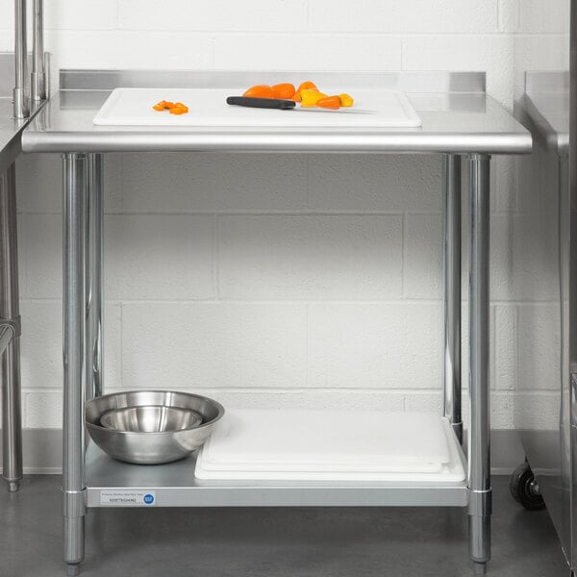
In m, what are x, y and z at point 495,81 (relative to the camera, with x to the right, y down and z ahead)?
(0.49, -0.49, 4.39)

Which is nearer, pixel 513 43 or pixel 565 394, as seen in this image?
pixel 565 394

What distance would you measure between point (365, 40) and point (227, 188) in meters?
0.48

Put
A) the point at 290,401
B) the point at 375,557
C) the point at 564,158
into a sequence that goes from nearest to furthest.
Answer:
the point at 564,158 → the point at 375,557 → the point at 290,401

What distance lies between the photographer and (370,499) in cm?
363

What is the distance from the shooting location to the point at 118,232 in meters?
4.48

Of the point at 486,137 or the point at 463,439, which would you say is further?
the point at 463,439

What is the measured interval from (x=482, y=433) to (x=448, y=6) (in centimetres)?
121

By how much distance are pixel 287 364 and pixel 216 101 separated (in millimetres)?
920

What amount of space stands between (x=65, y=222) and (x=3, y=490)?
4.09 ft

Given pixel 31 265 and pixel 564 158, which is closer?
pixel 564 158

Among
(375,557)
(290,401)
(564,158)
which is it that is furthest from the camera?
(290,401)

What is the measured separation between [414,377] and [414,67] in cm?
77

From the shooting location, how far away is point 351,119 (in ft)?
11.2

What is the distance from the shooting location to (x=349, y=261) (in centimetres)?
449

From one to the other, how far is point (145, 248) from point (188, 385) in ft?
1.21

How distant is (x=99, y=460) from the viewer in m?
3.87

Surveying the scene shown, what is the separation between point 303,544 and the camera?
4.00 meters

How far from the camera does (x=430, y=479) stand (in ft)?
12.1

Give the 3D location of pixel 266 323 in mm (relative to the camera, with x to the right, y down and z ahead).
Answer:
(-53, 86, 4537)

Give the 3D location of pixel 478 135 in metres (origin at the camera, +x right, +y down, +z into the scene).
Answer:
(0.33, -0.27, 3.25)

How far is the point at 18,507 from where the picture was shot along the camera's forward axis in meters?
4.31

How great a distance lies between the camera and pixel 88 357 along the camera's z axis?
13.7 ft
